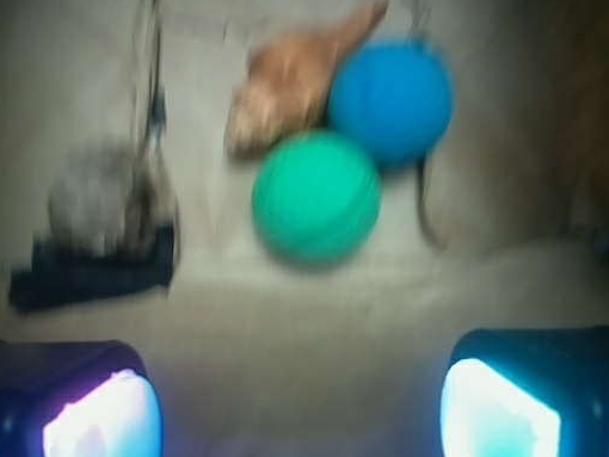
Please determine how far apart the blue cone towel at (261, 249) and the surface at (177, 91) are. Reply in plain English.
I don't see the blue cone towel anywhere in the frame.
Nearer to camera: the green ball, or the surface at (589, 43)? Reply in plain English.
Closer: the green ball
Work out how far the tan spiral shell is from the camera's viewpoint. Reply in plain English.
The camera is 119 millimetres from the tan spiral shell.
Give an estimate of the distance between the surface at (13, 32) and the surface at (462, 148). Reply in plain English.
170 millimetres or so.
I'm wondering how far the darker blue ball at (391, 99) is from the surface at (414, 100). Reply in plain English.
~7 millimetres
